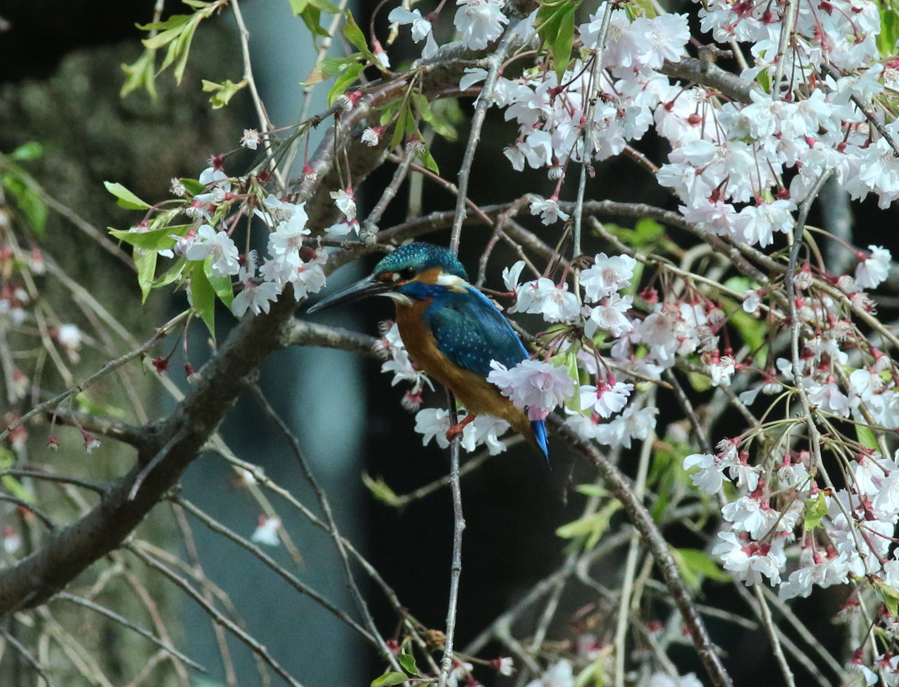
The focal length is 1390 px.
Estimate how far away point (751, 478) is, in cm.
47.3
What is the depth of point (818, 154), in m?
0.48
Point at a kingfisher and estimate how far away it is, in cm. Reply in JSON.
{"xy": [449, 330], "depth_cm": 58.7}
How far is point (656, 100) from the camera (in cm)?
56.7
